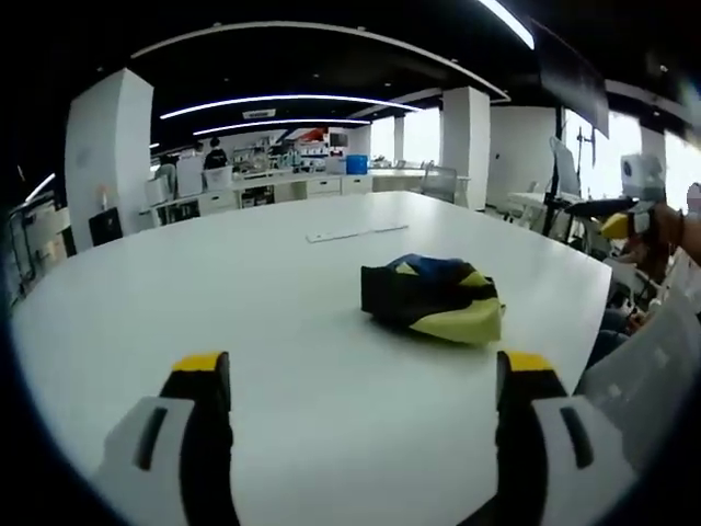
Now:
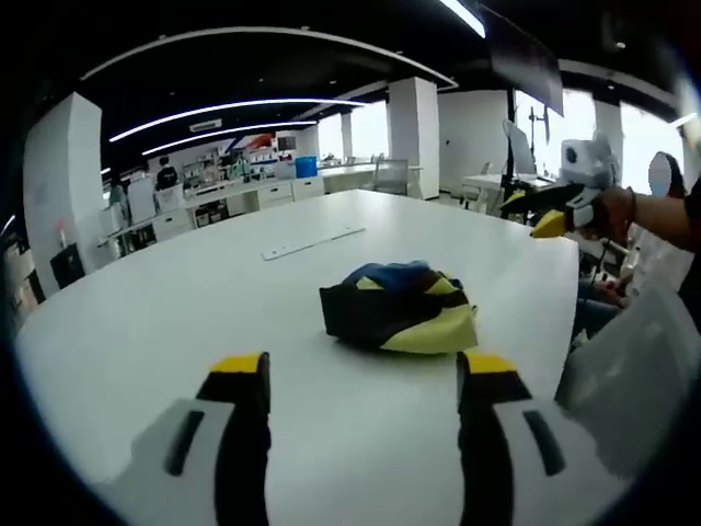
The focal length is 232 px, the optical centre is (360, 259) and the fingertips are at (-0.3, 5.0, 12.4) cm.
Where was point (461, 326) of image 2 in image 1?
[488, 318]
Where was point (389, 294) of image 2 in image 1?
[424, 280]
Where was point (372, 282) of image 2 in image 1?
[411, 268]
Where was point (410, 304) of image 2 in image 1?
[443, 292]
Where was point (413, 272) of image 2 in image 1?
[449, 263]
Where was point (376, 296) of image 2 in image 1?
[412, 281]
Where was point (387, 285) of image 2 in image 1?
[423, 272]
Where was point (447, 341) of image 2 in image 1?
[474, 330]
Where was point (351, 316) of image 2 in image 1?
[387, 296]
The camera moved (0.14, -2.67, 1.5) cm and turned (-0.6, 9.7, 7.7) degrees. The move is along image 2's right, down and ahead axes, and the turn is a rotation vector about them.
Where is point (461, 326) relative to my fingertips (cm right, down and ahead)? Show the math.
In image 1: (488, 318)
Lens distortion: large, but it has little effect on this depth
Corrected for the turn = (488, 318) rotated by (0.6, -9.7, -7.7) degrees = (446, 297)
Disparity in y = 297 - 326 = -29 px
Pixels from centre = 297 - 259 = 38 px
Depth = (focal length * move down - pixels from centre * move ahead) / disparity = (232 * (-2.67) - 38 * 1.5) / (-29) = (-619.44 - 57) / (-29) = -676.44 / (-29) = 23.3 cm
Right of the camera ~ 11.3 cm
Down from the camera ~ 7.4 cm
Offset = (right, down, depth) - fingertips = (11.3, 7.4, 23.3) - (-0.3, 5.0, 12.4) = (11.6, 2.4, 10.9) cm
If I closed now, would that point be between the fingertips? no
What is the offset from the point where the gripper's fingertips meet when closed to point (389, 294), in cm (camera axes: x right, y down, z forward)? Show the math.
In image 1: (424, 280)
Lens distortion: small
Corrected for the turn = (424, 280) rotated by (0.6, -9.7, -7.7) degrees = (385, 271)
Disparity in y = 271 - 294 = -23 px
Pixels from centre = 271 - 259 = 12 px
Depth = (focal length * move down - pixels from centre * move ahead) / disparity = (232 * (-2.67) - 12 * 1.5) / (-23) = (-619.44 - 18) / (-23) = -637.44 / (-23) = 27.7 cm
Right of the camera = (x - centre x) * depth / focal length = (389 - 360) * 27.7 / 232 = 3.5 cm
Down from the camera = (y - centre y) * depth / focal length = (294 - 259) * 27.7 / 232 = 4.2 cm
Offset = (right, down, depth) - fingertips = (3.5, 4.2, 27.7) - (-0.3, 5.0, 12.4) = (3.8, -0.8, 15.3) cm
If I closed now, would that point be between the fingertips? no
